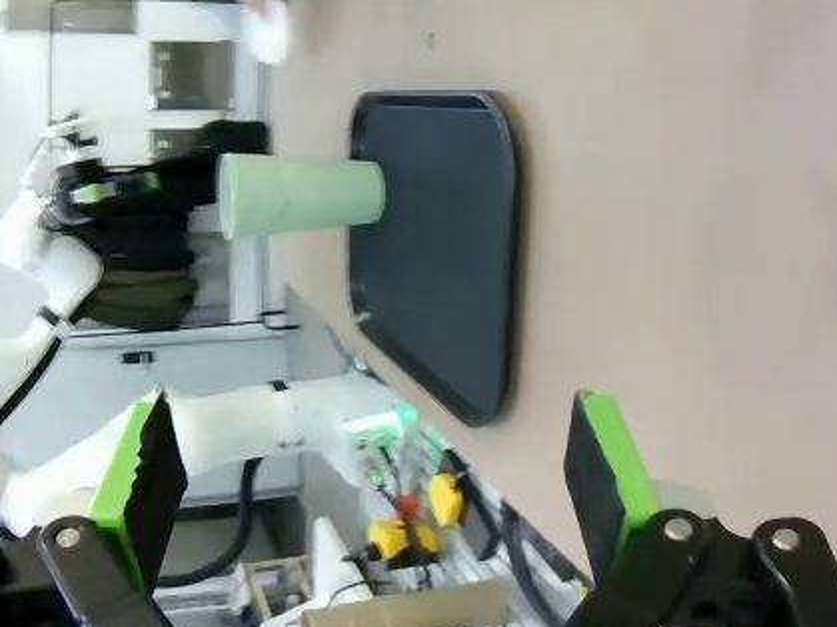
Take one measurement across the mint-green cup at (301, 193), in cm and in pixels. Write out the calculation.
True size ~ 7.0 cm
Opposite edges: (301, 160), (301, 230)
Size in pixels = 230 - 160 = 70 px
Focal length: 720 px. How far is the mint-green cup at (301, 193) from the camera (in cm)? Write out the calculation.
Depth = focal length * true size / size in pixels = 720 * 7.0 / 70 = 72.0 cm
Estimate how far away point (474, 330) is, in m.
0.57
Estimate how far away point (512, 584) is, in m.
0.79
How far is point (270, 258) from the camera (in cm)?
453.1
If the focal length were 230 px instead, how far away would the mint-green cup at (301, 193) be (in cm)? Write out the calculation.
Depth = focal length * true size / size in pixels = 230 * 7.0 / 70 = 23.0 cm
